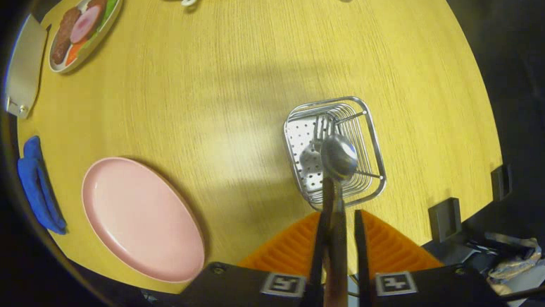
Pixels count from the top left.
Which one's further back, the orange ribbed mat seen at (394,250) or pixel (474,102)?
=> pixel (474,102)
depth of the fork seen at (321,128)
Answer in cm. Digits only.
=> 28.2
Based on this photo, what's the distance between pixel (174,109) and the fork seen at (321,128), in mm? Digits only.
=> 199
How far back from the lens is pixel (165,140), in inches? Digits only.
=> 11.4
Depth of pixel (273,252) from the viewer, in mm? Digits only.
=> 102
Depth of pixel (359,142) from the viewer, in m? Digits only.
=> 0.291
